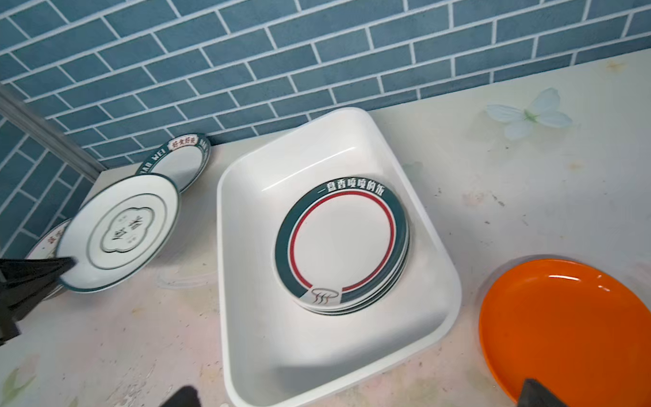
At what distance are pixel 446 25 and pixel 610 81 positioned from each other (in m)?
0.251

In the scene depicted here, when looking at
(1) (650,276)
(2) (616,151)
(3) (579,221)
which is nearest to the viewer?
(1) (650,276)

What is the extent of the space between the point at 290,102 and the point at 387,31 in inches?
8.65

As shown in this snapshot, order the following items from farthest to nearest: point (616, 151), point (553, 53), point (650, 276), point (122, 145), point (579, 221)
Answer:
point (122, 145) > point (553, 53) > point (616, 151) > point (579, 221) > point (650, 276)

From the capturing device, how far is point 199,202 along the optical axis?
617 millimetres

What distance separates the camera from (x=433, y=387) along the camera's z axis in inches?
12.34

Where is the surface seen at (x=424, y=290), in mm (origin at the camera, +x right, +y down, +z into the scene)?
(118, 96, 367)

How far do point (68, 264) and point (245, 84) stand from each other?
377mm

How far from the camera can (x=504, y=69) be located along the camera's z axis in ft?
1.727

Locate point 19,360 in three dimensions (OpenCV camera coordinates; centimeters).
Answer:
(-48.4, 23.5, 55.4)

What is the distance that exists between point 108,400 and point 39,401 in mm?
129

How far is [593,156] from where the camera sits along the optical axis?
38.8 centimetres

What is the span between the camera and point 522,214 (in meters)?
0.379

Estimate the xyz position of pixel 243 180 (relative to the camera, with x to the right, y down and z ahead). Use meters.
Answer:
(-0.125, -0.031, 0.522)

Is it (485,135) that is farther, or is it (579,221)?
(485,135)

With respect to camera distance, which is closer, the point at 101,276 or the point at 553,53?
the point at 101,276

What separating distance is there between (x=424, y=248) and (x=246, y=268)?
9.31 inches

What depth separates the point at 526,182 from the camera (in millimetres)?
403

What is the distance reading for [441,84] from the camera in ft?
1.850

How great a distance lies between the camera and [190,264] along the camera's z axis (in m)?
0.535

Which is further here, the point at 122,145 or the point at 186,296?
the point at 122,145

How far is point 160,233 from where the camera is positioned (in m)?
0.459

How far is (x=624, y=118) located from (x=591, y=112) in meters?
0.038
